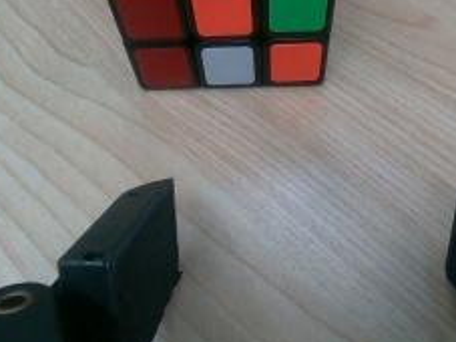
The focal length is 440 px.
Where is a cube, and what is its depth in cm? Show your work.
Position in the image: (221, 13)
Endpoints: (117, 21), (330, 21)
Span in the image = 330 - 117 = 213 px
Physical span ≈ 4.8 cm
Distance = focal length * physical span / span in the image = 440 * 4.8 / 213 = 9.9 cm
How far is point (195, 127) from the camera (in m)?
0.126
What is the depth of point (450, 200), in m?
0.114
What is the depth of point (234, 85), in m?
0.131
